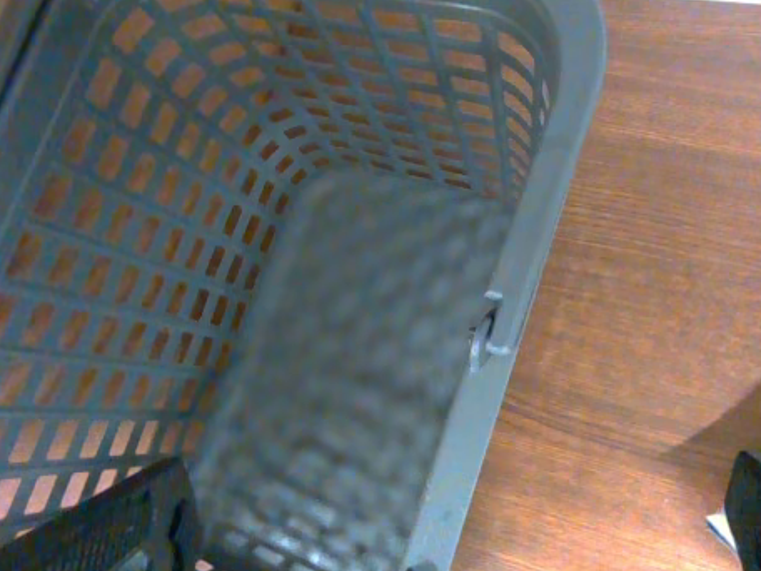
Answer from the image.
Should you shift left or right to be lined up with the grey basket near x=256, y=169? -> left
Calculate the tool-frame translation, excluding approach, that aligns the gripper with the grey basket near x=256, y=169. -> left 174 millimetres, then down 34 millimetres
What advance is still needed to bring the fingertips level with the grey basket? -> roughly 383 millimetres
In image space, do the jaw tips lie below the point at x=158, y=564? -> no
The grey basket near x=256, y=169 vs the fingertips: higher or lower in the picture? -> higher
